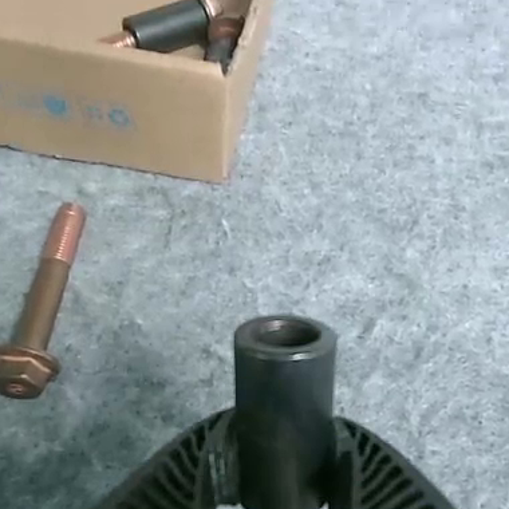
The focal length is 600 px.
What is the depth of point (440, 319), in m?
0.21
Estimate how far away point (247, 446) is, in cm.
11.8
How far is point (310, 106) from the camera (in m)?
0.27
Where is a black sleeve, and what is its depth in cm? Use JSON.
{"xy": [283, 394], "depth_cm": 11.2}
